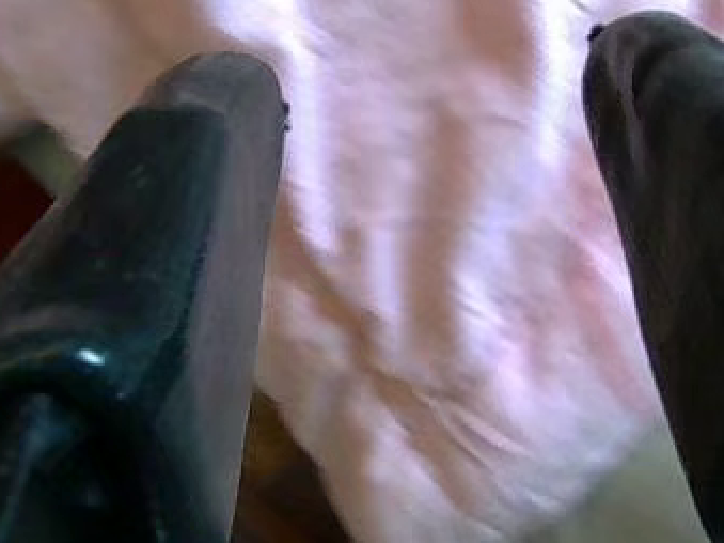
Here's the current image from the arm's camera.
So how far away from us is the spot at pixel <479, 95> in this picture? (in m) 0.258 metres.
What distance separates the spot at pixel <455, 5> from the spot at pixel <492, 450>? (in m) 0.139 metres.
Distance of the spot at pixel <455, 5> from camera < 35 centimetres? Yes.
